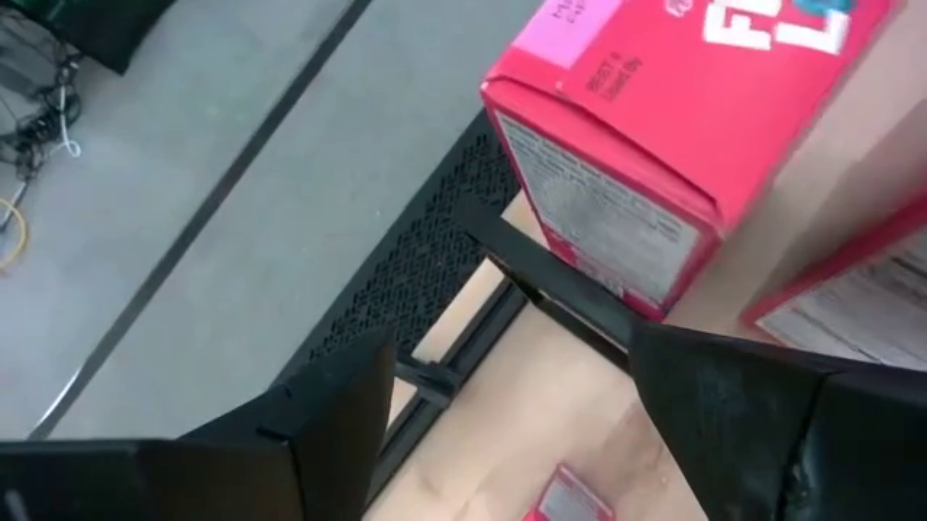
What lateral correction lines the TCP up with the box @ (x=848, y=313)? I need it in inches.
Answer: Right by 3.1 in
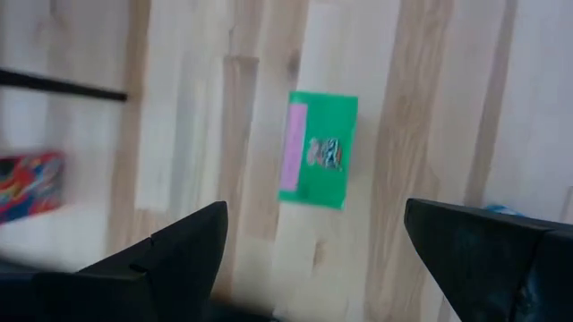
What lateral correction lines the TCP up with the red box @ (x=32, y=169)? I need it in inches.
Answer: Left by 11.7 in
